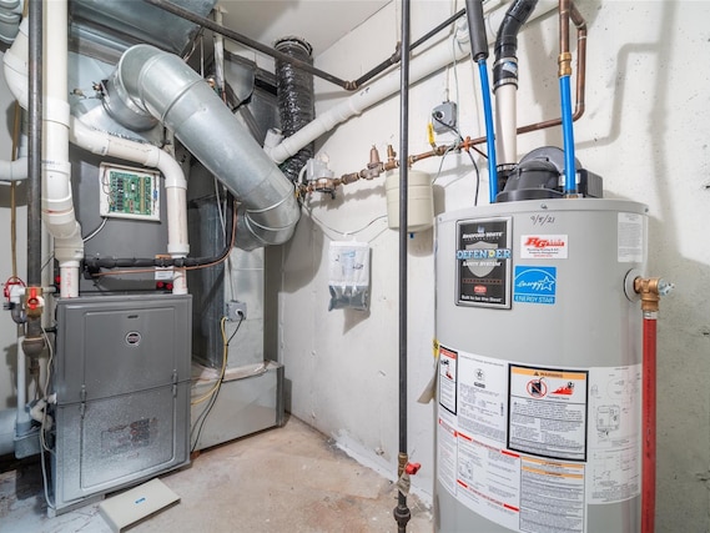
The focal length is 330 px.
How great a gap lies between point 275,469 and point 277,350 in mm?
959

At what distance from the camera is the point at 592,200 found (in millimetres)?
686

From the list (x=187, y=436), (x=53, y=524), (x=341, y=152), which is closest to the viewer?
(x=53, y=524)

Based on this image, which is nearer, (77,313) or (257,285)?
(77,313)

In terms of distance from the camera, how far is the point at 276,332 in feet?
8.56

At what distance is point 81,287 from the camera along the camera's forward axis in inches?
66.9

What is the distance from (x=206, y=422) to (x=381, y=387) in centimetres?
103

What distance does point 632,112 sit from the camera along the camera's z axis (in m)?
1.04

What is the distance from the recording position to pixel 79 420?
1.44 metres

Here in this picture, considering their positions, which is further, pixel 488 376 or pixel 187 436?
pixel 187 436

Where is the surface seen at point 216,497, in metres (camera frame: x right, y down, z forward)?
(-0.65, 1.08, 1.54)

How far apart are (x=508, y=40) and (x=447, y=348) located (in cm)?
85

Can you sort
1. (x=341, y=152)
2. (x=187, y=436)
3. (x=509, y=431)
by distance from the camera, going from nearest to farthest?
(x=509, y=431) → (x=187, y=436) → (x=341, y=152)

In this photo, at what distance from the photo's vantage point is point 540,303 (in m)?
0.70

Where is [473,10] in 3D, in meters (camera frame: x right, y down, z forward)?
(0.32, -0.70, 0.91)

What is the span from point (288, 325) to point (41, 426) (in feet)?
4.59

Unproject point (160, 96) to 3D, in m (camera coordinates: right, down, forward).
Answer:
(-0.85, -0.74, 1.42)

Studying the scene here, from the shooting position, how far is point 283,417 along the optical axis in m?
2.32

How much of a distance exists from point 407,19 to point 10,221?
87.5 inches

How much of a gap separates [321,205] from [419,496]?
1712 mm

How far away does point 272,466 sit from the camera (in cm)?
179

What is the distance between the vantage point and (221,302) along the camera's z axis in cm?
206

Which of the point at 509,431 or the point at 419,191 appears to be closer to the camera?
the point at 509,431
